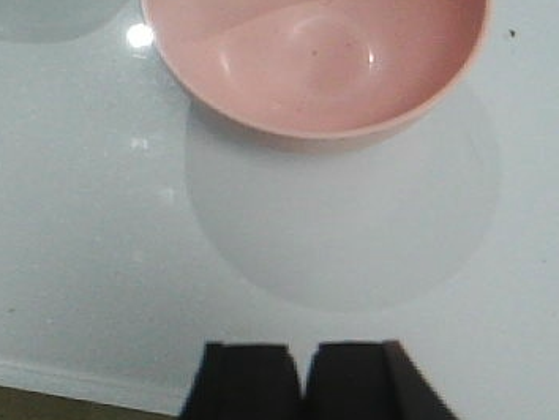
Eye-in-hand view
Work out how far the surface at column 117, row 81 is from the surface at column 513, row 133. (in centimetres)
Approx. 17.8 centimetres.
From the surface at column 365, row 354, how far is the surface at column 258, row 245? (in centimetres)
Approx. 21.7 centimetres.
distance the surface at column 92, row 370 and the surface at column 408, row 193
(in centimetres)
Approx. 14.7 centimetres.
